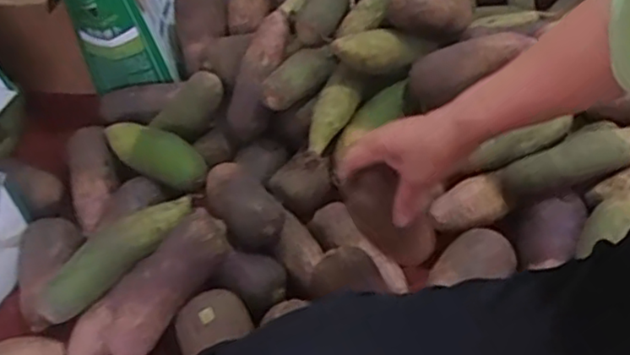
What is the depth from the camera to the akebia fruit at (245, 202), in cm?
79.7
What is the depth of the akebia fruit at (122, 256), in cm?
76.6
